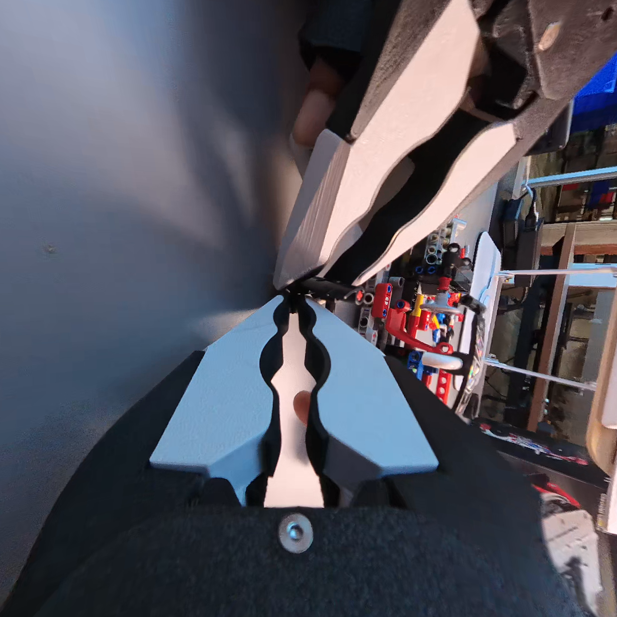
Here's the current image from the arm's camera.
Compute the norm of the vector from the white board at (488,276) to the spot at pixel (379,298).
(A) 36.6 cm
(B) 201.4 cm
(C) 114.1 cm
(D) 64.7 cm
A
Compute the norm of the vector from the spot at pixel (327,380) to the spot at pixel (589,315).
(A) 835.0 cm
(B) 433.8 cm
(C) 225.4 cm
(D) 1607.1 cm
B
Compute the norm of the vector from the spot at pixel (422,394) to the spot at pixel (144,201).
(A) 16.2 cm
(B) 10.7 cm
B
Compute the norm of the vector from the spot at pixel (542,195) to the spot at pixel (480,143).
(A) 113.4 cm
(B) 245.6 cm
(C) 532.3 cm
C
